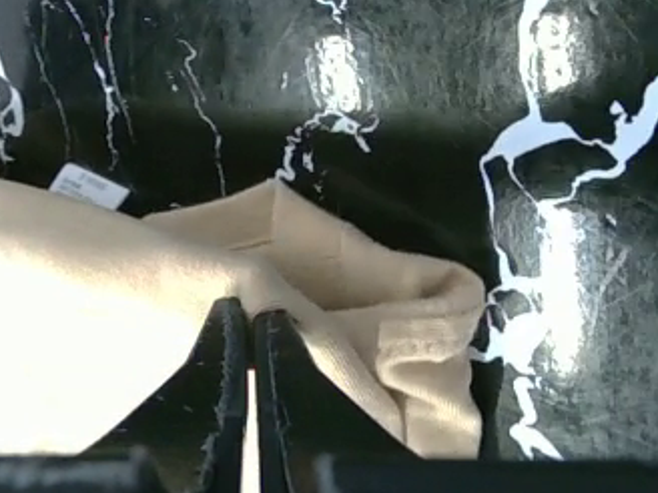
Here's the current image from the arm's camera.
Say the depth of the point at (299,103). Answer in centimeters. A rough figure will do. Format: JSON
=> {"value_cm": 18}
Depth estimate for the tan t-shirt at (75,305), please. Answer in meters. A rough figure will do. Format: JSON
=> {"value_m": 0.19}
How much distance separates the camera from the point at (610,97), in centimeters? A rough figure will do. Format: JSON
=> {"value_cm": 14}
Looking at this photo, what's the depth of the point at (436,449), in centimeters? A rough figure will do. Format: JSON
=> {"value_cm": 18}
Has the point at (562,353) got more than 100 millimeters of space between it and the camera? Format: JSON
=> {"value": true}
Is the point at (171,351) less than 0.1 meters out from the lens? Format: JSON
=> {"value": false}
